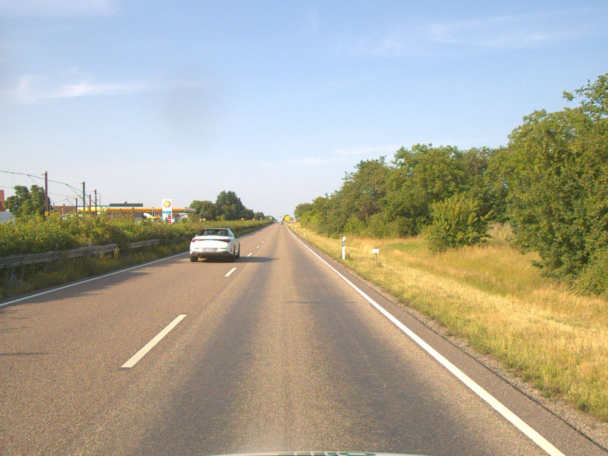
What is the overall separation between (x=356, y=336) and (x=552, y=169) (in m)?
16.4

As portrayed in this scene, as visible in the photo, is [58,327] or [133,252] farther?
[133,252]

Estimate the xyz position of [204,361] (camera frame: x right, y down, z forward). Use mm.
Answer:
(-1127, 1447, 6958)

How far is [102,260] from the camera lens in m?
19.9

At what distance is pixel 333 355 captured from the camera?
7.31 metres

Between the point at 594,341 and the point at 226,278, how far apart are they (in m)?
11.2

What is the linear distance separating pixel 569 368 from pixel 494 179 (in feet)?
205

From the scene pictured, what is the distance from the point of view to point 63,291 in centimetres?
1404

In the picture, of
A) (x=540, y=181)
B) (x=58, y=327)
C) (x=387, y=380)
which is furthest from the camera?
(x=540, y=181)

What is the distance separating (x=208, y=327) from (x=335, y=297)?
4.61 meters

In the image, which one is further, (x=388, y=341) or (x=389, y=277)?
(x=389, y=277)

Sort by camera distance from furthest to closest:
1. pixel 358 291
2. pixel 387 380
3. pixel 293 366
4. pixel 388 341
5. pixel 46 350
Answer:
pixel 358 291, pixel 388 341, pixel 46 350, pixel 293 366, pixel 387 380

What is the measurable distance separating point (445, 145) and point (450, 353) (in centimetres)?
6860

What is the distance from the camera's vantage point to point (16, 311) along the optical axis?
35.1 ft

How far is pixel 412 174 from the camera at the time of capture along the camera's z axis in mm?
69252

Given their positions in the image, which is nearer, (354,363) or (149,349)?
(354,363)

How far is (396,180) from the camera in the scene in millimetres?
72468

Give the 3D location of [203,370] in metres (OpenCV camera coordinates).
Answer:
(-1.07, 1.45, 6.55)

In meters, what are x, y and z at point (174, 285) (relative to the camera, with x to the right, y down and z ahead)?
(-3.32, 1.40, 15.71)

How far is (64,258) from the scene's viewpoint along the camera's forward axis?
17687 mm

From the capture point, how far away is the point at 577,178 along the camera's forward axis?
71.0 ft

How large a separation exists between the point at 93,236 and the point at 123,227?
17.6 feet

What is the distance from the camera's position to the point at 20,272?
1469 centimetres
